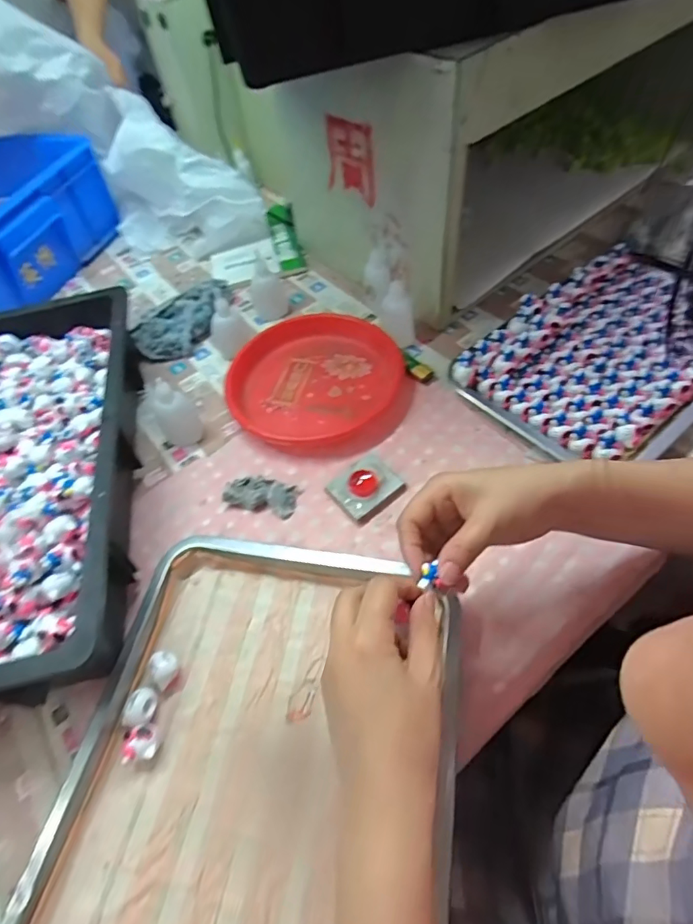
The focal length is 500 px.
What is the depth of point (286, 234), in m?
0.762
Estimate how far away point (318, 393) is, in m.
0.553
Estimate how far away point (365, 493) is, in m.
0.474
